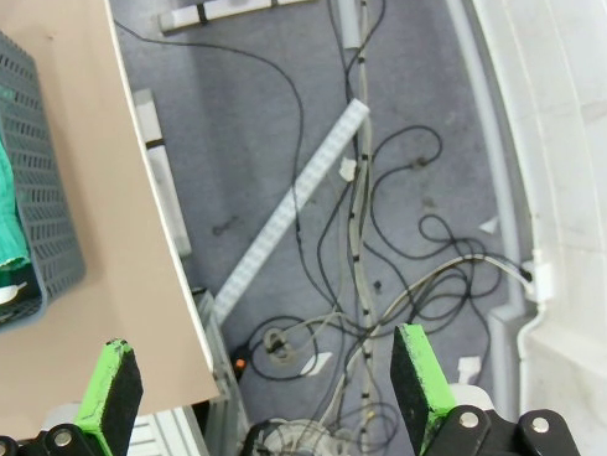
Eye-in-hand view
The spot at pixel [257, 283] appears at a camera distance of 1.36 m.
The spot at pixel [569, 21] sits 0.93 m from the camera.
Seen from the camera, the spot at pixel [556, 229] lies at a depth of 1.24 m.
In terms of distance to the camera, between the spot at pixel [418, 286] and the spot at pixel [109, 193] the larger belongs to the spot at pixel [418, 286].
